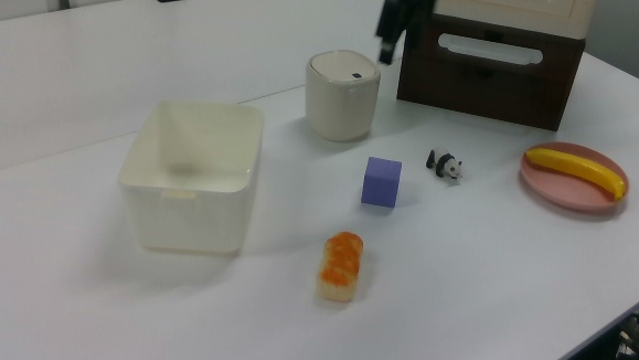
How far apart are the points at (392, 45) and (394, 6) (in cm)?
6.8
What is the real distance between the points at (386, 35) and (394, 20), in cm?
2.5
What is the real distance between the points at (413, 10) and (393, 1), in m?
0.05
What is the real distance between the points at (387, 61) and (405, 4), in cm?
8.7
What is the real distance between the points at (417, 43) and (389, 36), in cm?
12.6
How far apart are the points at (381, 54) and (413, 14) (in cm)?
7.3
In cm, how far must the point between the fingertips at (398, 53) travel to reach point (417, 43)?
4.5
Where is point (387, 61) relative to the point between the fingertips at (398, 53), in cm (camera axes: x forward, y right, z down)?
-4.7, -1.9, 1.7
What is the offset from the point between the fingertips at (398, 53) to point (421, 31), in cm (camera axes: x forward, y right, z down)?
1.6, 3.5, -3.6
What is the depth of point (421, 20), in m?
1.04
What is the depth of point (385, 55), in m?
0.98
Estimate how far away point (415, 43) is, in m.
1.06
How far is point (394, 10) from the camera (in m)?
0.93
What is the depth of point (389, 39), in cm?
94.6
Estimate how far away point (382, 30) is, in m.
0.95
